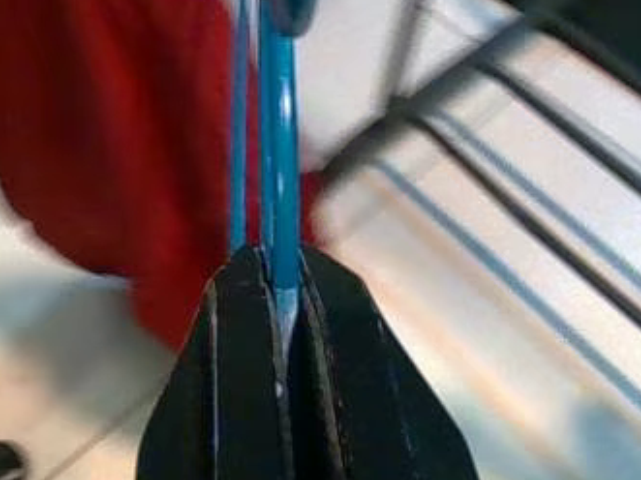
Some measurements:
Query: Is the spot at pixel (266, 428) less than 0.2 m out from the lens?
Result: yes
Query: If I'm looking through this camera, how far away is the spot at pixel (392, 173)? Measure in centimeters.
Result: Its depth is about 92.0 cm.
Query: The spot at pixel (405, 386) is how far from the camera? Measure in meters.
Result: Its depth is about 0.080 m.
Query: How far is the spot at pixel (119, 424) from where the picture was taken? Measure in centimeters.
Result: Its depth is about 79.5 cm.
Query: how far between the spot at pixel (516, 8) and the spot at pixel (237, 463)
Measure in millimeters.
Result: roughly 1060 mm
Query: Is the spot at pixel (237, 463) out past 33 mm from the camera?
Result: yes
